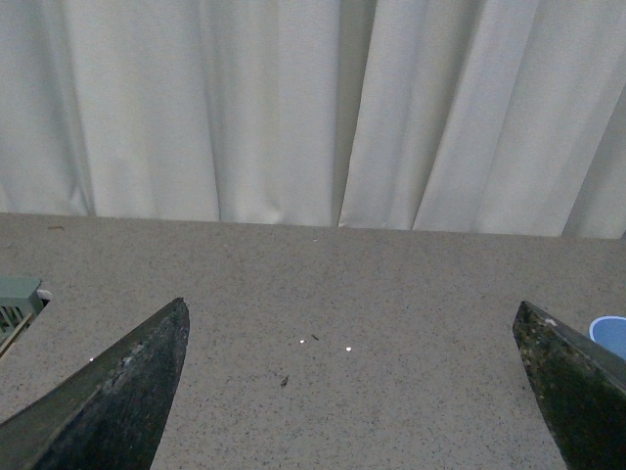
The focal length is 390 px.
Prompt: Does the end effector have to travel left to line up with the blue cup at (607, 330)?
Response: No.

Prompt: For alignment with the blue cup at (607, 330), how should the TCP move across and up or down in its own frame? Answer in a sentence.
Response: To line the gripper up with the blue cup at (607, 330) in its own frame, it should move 10.7 in right and 7.6 in down.

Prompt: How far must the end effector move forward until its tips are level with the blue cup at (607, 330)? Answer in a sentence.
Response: Depth-wise, along the approach, the blue cup at (607, 330) lies in front of the fingers by 7.8 in.

